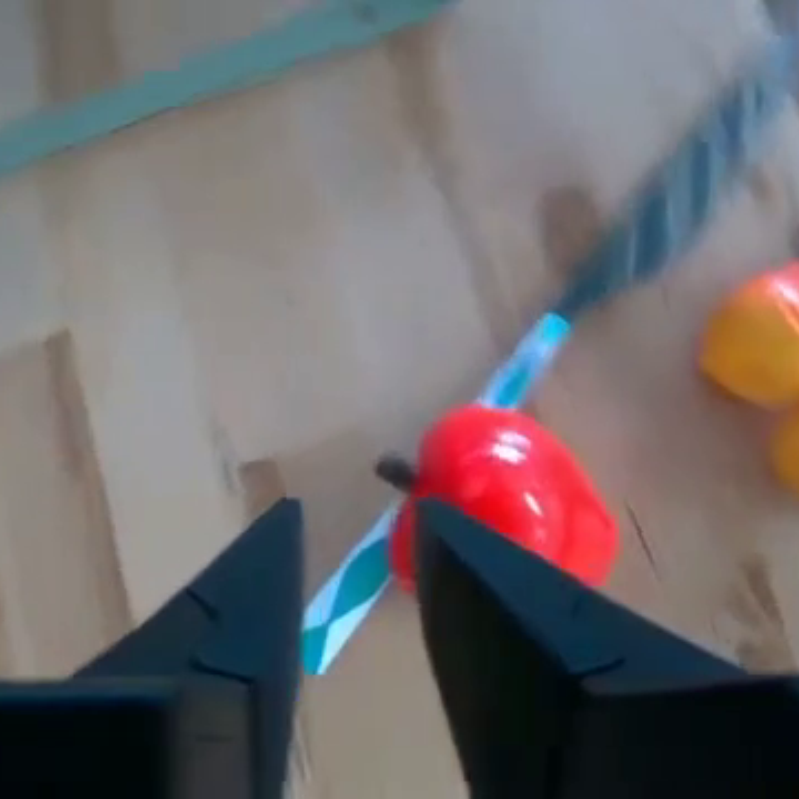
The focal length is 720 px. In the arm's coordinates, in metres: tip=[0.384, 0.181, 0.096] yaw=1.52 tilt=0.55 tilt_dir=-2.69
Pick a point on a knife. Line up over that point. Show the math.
Knife: pixel (644, 200)
Spot straight below the gripper: (435, 504)
Gap right in the image ≈ 0.058 m
Gap up in the image ≈ 0.084 m
Image right, in the arm's axes = (cos(yaw), sin(yaw)) = (cos(1.52), sin(1.52)) = (0.051, 0.999)
Image up, in the arm's axes = (-sin(yaw), cos(yaw)) = (-0.999, 0.051)
Move = gap right × image right + gap up × image up = 0.058 × (0.051, 0.999) + 0.084 × (-0.999, 0.051) = (-0.081, 0.062) m
Target = tip + move = (0.384, 0.181) + (-0.081, 0.062) = (0.303, 0.243) m
Distance to move = √((-0.081)² + 0.062²) = 0.102 m
Lined up to begin with (within 0.02 m)? 0.102 ≥ 0.02, so no
